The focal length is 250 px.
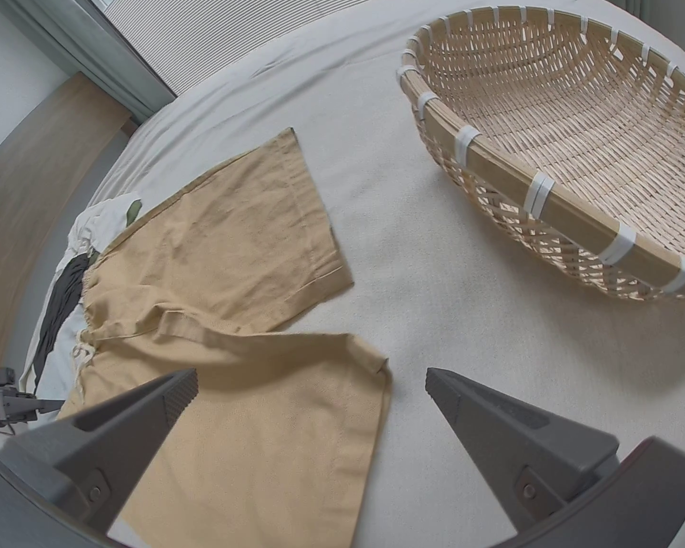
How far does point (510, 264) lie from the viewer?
0.450 ft

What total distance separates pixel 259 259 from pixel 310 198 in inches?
2.87

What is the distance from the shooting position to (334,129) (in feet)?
0.842

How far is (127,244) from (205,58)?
42.37 inches

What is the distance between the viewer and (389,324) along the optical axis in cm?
15.3

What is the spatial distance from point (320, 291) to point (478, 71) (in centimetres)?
25.0

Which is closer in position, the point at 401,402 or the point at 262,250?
the point at 401,402

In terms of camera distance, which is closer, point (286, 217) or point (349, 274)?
point (349, 274)

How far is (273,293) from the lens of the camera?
186 millimetres

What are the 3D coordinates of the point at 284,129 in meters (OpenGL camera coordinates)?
(-0.076, 0.197, -0.296)

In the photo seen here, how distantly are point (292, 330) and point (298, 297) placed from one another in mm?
25

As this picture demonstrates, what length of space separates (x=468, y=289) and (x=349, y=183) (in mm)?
133

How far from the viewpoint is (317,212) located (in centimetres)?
21.0

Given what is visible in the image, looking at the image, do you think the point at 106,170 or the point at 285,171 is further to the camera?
the point at 106,170

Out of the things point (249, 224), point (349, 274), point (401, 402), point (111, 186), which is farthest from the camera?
point (111, 186)

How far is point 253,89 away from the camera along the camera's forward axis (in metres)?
0.420

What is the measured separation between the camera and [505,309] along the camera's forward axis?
0.130 m

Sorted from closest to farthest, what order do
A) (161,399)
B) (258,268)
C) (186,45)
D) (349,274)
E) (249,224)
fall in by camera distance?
(161,399)
(349,274)
(258,268)
(249,224)
(186,45)

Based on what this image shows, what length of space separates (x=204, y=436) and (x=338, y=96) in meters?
0.409

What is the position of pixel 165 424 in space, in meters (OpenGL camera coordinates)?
(-0.055, -0.051, -0.062)

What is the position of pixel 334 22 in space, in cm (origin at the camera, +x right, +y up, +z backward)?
(0.1, 74.0, -51.4)

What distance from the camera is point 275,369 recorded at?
0.511ft

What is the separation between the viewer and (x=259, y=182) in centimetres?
26.1
